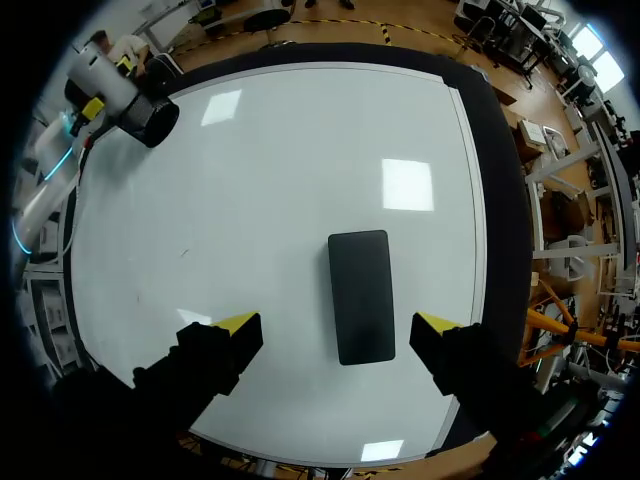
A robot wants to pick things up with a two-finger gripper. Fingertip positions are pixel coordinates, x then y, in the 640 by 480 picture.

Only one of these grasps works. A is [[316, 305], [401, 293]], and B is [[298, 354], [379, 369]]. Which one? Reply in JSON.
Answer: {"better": "A", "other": "slips"}

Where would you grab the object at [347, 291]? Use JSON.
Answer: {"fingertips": [[321, 299], [396, 290]]}

